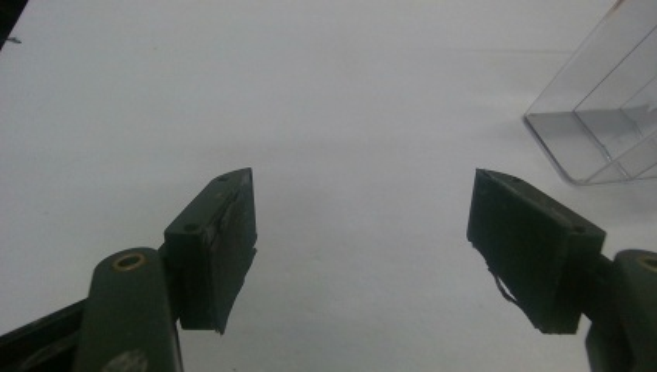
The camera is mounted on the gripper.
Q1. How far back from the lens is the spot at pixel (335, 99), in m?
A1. Estimated at 0.210 m.

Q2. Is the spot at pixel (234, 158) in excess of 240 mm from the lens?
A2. No.

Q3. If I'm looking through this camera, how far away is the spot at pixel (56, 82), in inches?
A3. 7.3 in, roughly.

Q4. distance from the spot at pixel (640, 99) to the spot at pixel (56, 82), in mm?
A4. Just about 307 mm.

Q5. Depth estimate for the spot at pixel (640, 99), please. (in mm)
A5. 165 mm, roughly.

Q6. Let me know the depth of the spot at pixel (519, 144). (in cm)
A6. About 21.0 cm from the camera.

